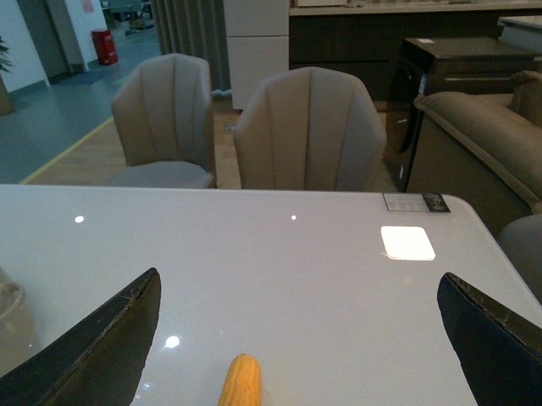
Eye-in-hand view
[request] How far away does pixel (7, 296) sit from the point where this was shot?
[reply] 15.9 inches.
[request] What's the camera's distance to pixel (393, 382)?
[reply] 16.6 inches.
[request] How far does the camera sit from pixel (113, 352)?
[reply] 2.9 inches.
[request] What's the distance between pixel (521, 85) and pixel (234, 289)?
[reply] 63.6 inches.
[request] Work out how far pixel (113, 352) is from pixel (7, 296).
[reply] 17.4 inches.
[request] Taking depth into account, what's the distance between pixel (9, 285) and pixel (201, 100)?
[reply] 40.7 inches.
